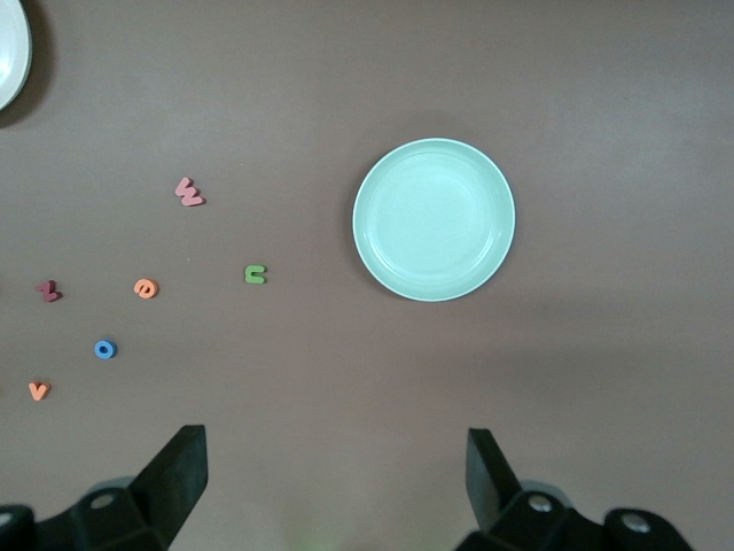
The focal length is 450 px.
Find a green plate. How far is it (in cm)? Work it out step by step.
Position in the image: (434, 219)
Edge pixels: (352, 219), (515, 219)
Size in pixels = 515 − 352 = 163 px
Actual size ≈ 19.8 cm
Depth = focal length × actual size ÷ size in pixels = 450 × 19.8 ÷ 163 = 54.7 cm
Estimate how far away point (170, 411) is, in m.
0.615
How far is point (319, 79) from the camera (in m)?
0.533
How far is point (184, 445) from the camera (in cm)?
13.2
